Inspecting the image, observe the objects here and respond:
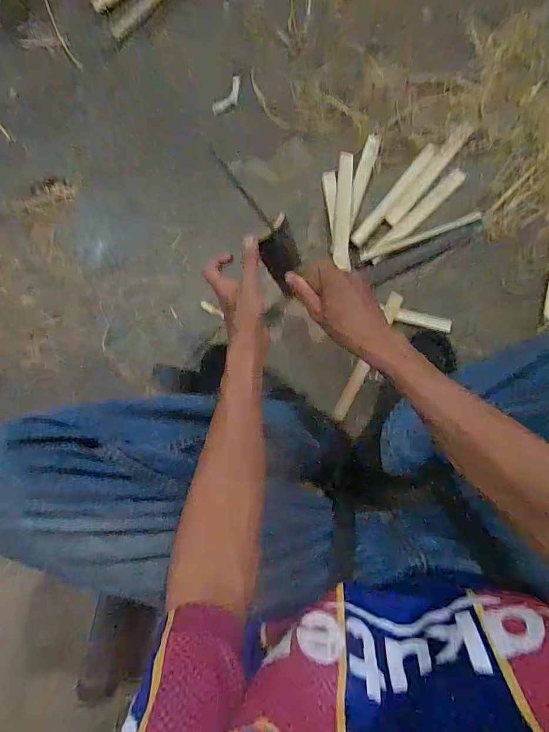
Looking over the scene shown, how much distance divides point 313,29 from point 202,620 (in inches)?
35.83

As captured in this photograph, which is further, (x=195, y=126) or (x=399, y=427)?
(x=195, y=126)

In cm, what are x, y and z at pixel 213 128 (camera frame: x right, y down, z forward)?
(-11.3, -43.6, 68.6)

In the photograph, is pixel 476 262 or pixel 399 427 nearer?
pixel 399 427

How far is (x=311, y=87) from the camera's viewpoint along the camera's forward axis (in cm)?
69.0

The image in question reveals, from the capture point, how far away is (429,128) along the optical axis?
0.658m

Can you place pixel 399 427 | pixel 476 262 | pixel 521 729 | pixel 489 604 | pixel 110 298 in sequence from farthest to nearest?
pixel 110 298 → pixel 476 262 → pixel 399 427 → pixel 489 604 → pixel 521 729

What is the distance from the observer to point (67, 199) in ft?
2.355

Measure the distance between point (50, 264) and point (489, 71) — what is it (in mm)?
872

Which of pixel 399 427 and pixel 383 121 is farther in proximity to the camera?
pixel 383 121

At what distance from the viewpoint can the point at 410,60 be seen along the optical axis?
67.4cm

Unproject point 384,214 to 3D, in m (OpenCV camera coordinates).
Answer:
(0.193, -0.266, 0.659)

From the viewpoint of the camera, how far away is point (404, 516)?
382 millimetres

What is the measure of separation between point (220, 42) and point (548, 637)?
0.919 metres

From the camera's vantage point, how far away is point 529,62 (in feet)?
2.091

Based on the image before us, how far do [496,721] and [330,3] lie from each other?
0.981m

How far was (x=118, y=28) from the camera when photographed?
27.65 inches

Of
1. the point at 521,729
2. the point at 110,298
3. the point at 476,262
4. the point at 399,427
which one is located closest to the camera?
the point at 521,729

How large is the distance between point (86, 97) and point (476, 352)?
84.5cm

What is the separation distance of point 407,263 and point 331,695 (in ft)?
1.983

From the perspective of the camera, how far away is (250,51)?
2.252ft

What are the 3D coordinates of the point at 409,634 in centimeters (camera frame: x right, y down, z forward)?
(10.1, 20.0, 27.8)

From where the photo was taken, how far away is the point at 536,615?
0.245m
